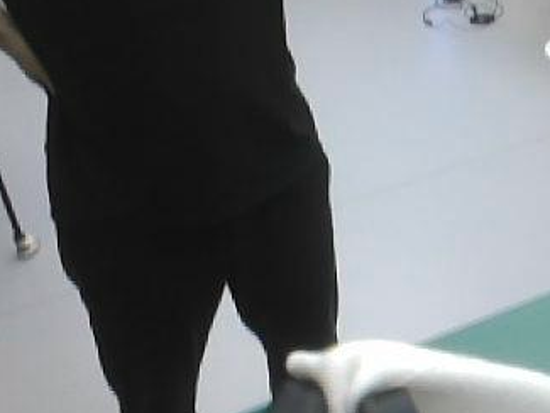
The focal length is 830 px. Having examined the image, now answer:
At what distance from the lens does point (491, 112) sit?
319.1 centimetres

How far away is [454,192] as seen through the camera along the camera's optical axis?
8.879ft

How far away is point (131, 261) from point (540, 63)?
2861mm

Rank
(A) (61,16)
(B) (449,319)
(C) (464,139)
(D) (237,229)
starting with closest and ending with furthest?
(A) (61,16) → (D) (237,229) → (B) (449,319) → (C) (464,139)

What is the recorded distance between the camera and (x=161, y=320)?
3.864 feet

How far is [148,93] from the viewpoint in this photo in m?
0.94

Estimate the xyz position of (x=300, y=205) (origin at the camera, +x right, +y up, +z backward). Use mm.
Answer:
(34, 1, -1115)

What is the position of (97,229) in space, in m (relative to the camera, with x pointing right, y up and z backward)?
(-0.220, -0.029, -1.063)

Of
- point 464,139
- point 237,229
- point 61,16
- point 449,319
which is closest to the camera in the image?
point 61,16

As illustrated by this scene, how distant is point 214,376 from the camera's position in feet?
6.83

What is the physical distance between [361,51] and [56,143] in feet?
10.03

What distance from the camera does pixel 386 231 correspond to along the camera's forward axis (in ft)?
8.41

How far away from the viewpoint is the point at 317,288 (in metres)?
1.20

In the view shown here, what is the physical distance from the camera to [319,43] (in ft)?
13.52

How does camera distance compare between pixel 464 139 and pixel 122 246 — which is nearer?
pixel 122 246

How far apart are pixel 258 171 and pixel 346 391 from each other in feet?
3.09

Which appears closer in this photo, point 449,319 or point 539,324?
point 539,324

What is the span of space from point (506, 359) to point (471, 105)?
2.51 meters

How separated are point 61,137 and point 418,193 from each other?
1872 mm

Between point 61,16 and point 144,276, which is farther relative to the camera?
point 144,276

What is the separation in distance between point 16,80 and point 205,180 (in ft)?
11.58

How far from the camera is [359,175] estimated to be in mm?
2900

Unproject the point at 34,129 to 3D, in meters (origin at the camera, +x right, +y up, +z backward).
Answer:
(-1.032, 0.332, -3.730)
